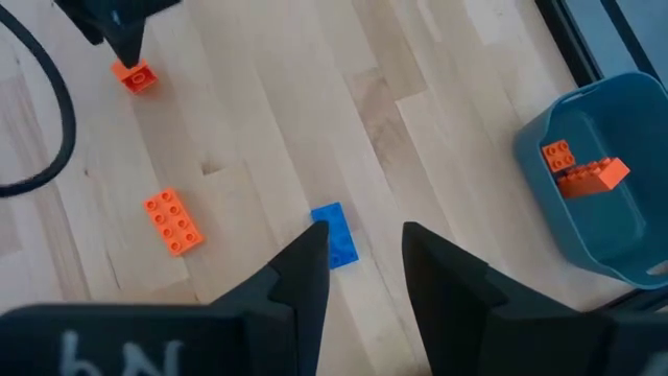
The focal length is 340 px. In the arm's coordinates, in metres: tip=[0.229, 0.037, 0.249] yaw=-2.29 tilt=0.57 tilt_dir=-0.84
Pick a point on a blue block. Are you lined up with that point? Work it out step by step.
Blue block: pixel (341, 235)
Spot straight below the gripper: (320, 254)
Error right in the picture ≈ 0.020 m
Error up in the picture ≈ 0.019 m
Picture right, in the arm's axes = (cos(yaw), sin(yaw)) = (cos(-2.29), sin(-2.29)) = (-0.659, -0.752)
Picture up, in the arm's axes = (-sin(yaw), cos(yaw)) = (0.752, -0.659)
Move = error right · picture right + error up · picture up = 0.020 · (-0.659, -0.752) + 0.019 · (0.752, -0.659) = (0.001, -0.028) m
Goal = tip + move = (0.229, 0.037) + (0.001, -0.028) = (0.230, 0.009) m
Length of the move = √(0.001² + (-0.028)²) = 0.028 m
Lined up (within 0.02 m)? 0.028 ≥ 0.02, so no
